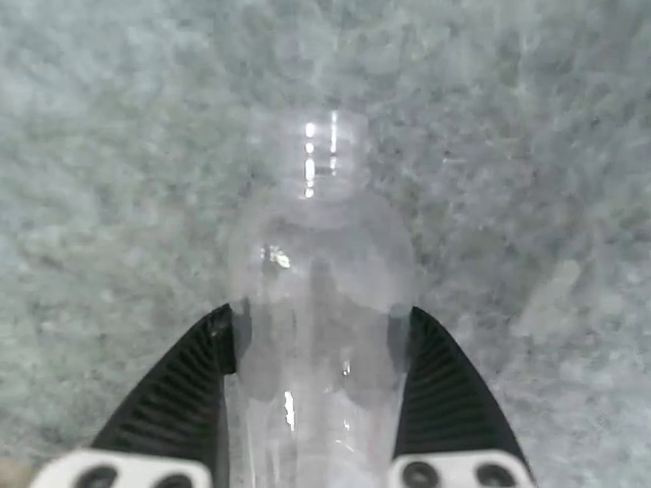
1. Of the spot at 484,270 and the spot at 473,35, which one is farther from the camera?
the spot at 484,270
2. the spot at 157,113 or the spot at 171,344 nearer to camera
the spot at 157,113
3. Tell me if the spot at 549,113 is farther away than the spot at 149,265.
no
